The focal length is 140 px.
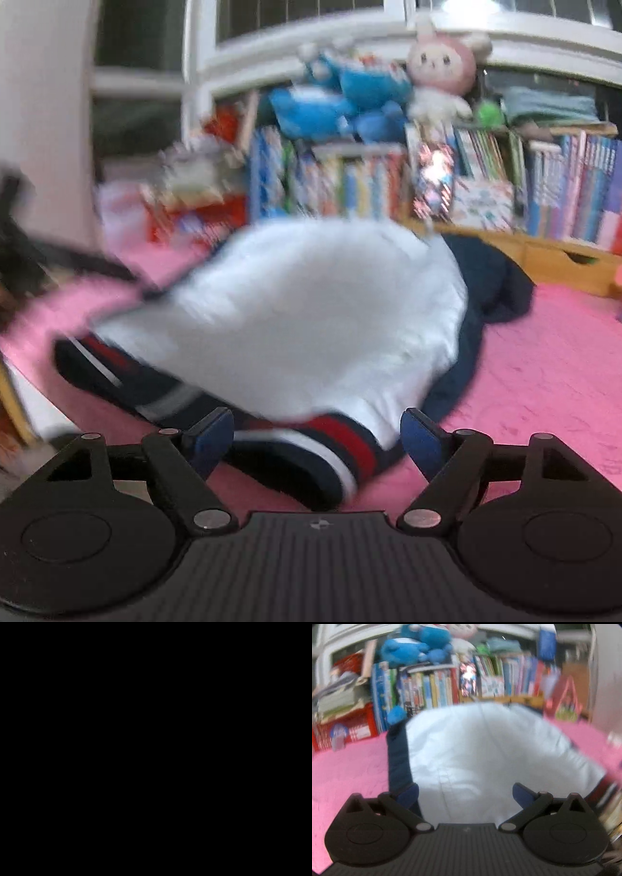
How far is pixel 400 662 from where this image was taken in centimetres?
44.3

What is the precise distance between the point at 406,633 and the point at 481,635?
406mm

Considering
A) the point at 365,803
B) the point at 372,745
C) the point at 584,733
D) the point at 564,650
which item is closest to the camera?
the point at 365,803

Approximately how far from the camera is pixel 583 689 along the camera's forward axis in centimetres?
54.0

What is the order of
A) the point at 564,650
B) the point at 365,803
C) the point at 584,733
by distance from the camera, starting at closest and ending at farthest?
1. the point at 365,803
2. the point at 584,733
3. the point at 564,650

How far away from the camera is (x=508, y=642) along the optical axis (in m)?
0.59

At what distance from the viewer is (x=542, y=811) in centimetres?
7.0

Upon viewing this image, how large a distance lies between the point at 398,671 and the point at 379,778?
1.392ft

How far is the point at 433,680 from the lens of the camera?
1.756 ft

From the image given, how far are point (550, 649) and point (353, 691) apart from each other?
942 millimetres

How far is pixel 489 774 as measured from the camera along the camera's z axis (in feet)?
0.78

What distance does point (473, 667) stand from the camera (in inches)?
22.51

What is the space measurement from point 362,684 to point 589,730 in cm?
96.2

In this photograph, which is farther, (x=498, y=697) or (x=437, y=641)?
(x=498, y=697)

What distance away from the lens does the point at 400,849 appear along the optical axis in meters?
0.04

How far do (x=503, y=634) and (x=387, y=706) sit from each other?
753 millimetres

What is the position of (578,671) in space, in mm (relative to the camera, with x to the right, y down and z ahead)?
(603, -423, 522)

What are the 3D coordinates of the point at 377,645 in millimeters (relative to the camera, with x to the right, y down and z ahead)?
(-340, -390, 356)

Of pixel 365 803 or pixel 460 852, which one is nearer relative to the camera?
pixel 460 852

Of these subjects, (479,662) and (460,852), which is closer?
(460,852)

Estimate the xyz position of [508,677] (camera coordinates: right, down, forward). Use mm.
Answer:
(196, -343, 613)

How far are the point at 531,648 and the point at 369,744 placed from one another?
40.67 inches

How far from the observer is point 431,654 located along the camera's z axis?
482 millimetres
